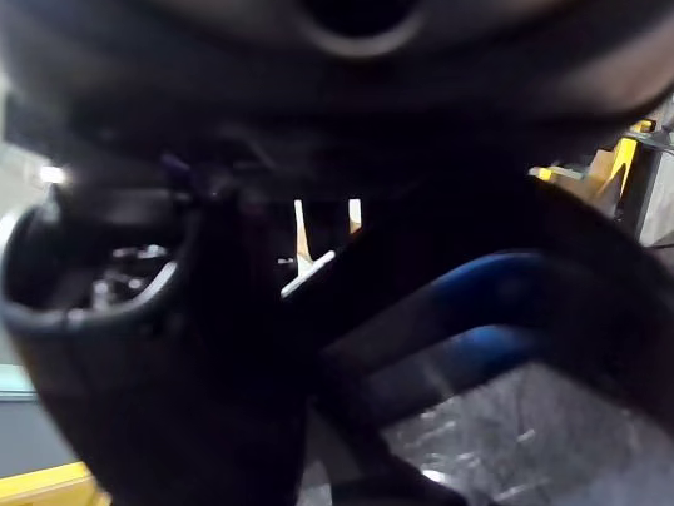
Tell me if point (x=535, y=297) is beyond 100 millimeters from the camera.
No
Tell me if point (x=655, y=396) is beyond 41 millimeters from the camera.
Yes
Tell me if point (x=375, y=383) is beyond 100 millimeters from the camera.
No
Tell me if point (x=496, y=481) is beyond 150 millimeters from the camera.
No
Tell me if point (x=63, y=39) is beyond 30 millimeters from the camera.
Yes
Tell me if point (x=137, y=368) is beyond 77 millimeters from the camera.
No
